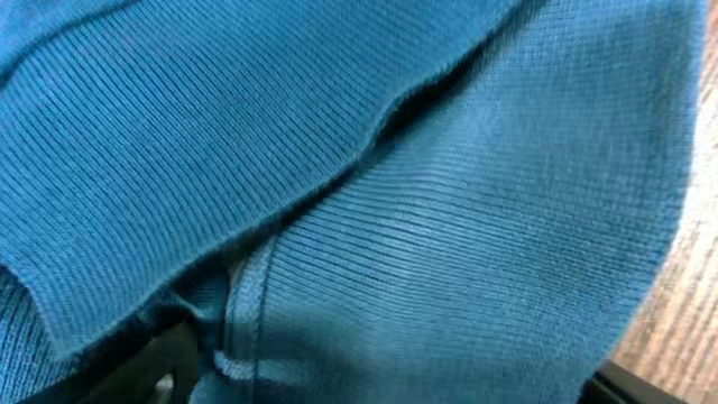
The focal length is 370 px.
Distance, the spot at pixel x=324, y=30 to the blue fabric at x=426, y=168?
4.4 cm
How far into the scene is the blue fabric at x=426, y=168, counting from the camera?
9.2 cm
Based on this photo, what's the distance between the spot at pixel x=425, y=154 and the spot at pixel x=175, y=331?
7.3 cm
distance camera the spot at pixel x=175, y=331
8.3 cm
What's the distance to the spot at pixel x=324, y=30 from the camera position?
9.3 cm
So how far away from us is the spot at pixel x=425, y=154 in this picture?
9.4 cm
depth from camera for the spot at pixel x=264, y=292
8.9 cm
